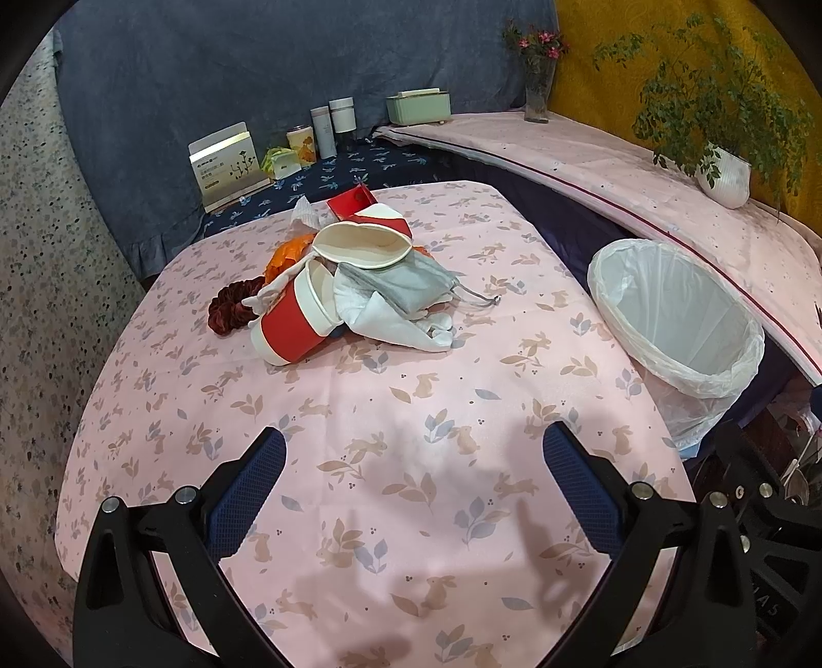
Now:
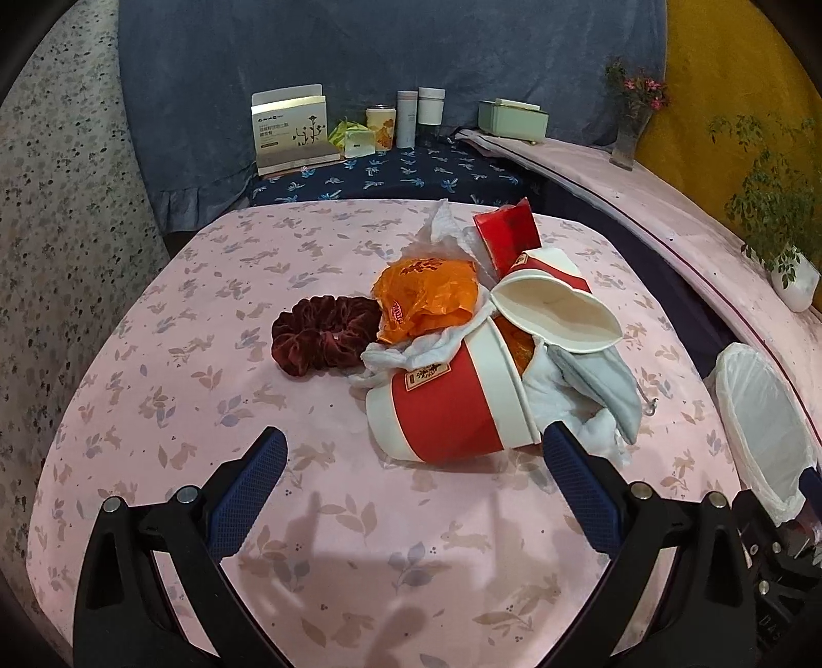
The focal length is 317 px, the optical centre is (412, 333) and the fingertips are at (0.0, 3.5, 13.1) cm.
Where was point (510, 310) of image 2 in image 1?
[330, 252]
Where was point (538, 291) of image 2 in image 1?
[355, 236]
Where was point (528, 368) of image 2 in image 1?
[335, 284]
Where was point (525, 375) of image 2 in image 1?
[333, 289]
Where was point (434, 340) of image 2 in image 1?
[275, 282]
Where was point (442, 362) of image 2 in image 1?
[273, 290]
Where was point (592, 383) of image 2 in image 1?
[371, 281]
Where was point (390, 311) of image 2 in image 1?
[266, 277]
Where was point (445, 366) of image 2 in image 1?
[277, 293]
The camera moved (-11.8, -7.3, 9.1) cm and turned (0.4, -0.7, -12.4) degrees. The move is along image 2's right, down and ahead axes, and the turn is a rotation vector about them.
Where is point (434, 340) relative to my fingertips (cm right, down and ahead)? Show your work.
Match in image 1: (275, 282)
Lens distortion: too large to triangulate
Depth by eye ≈ 17.2 cm
Right of the camera = (x − centre x) × depth / focal length = (434 − 412) × 17.2 / 317 = 1.2 cm
Down from the camera = (y − centre y) × depth / focal length = (340 − 333) × 17.2 / 317 = 0.4 cm
Offset = (right, down, depth) − fingertips = (1.2, 0.4, 17.2) − (0.0, 3.5, 13.1) = (1.2, -3.1, 4.1) cm
If I closed now, would that point be between the fingertips? no
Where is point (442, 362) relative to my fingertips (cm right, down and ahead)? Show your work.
Match in image 1: (273, 290)
Lens distortion: too large to triangulate
Depth by eye ≈ 16.5 cm
Right of the camera = (x − centre x) × depth / focal length = (442 − 412) × 16.5 / 317 = 1.6 cm
Down from the camera = (y − centre y) × depth / focal length = (362 − 333) × 16.5 / 317 = 1.5 cm
Offset = (right, down, depth) − fingertips = (1.6, 1.5, 16.5) − (0.0, 3.5, 13.1) = (1.6, -2.0, 3.4) cm
If I closed now, would that point be between the fingertips? no
